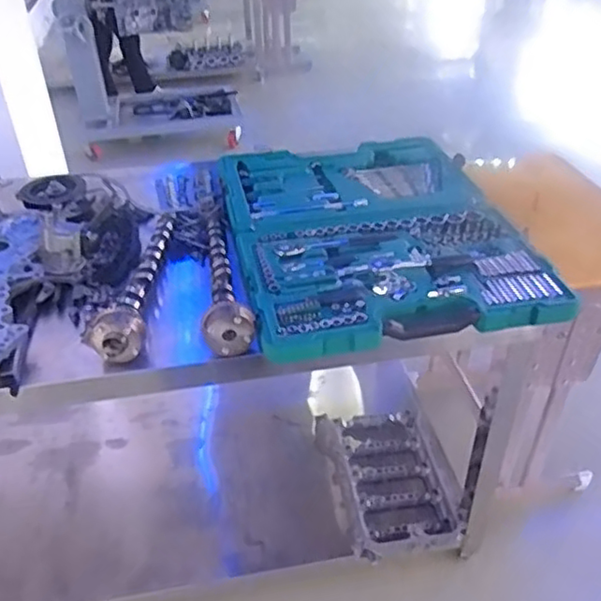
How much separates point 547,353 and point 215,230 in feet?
2.451

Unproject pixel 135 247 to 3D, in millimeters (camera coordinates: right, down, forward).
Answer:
(-333, -107, 1297)

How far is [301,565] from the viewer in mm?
1399

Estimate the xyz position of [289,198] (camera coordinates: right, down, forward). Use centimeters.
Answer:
(-2.3, -22.1, 140.1)

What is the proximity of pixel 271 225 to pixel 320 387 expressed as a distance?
63.4cm

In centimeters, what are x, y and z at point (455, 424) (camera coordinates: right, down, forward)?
(44.9, 35.9, 186.6)

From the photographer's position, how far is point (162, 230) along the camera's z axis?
130.4 centimetres

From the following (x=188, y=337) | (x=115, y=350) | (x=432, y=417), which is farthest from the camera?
(x=432, y=417)

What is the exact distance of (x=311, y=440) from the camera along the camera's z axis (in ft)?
5.597

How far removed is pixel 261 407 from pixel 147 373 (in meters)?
0.781

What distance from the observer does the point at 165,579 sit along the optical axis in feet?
4.767

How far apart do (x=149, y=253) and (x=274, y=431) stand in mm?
723

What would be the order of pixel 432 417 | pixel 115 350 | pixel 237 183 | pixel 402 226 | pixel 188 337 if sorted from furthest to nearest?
pixel 432 417 → pixel 237 183 → pixel 402 226 → pixel 188 337 → pixel 115 350

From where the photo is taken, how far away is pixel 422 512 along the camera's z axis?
58.74 inches

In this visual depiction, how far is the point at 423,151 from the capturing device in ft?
5.265

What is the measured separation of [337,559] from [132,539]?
49.3 cm

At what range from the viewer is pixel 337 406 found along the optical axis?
5.784ft

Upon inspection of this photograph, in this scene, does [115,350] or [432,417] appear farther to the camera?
[432,417]

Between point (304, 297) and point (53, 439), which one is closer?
point (304, 297)

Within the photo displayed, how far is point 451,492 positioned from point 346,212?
0.705m

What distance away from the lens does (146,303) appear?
1165 mm

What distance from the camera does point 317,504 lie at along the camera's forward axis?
5.063 ft

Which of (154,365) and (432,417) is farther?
(432,417)
